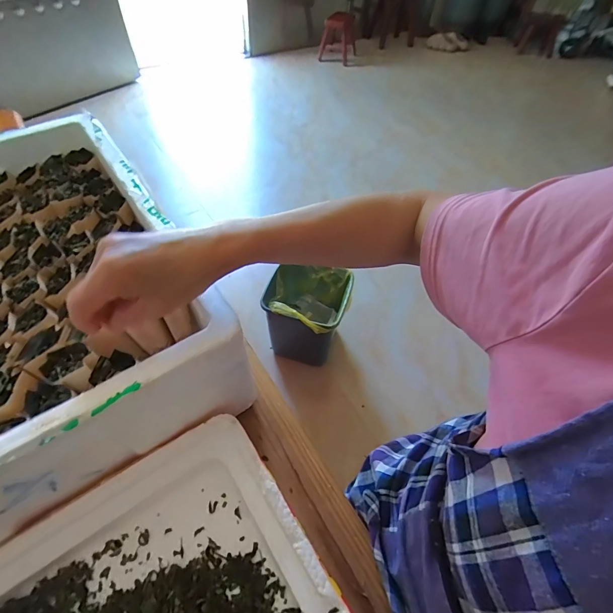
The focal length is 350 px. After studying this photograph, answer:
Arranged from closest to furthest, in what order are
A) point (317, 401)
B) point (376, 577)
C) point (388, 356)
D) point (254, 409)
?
point (376, 577)
point (254, 409)
point (317, 401)
point (388, 356)

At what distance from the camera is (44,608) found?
0.950 ft

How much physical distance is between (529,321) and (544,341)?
1.6 cm

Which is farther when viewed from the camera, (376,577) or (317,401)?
(317,401)

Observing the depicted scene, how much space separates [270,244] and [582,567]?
0.874 ft

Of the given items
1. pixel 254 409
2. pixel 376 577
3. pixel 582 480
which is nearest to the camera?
pixel 582 480

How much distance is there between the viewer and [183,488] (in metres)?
0.34

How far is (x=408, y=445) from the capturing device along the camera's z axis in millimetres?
449

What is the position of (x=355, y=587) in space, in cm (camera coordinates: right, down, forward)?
(4.5, 25.8, 32.1)

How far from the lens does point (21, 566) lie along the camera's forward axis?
0.29 m

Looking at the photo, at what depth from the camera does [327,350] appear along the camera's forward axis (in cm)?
108.4

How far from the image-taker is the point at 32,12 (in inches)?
63.76

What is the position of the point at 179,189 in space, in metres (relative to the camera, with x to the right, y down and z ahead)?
(-0.570, -0.527, 1.568)

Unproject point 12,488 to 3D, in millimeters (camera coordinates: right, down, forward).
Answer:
(-220, 137, 261)

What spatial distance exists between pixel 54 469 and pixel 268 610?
211 millimetres

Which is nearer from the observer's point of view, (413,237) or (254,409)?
(413,237)

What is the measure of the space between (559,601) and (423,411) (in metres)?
0.93

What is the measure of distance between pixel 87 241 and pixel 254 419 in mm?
283

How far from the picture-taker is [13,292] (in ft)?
1.18

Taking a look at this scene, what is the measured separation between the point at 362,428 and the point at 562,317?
84.0 cm

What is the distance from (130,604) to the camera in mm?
293

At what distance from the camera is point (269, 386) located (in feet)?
1.47

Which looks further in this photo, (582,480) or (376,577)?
(376,577)
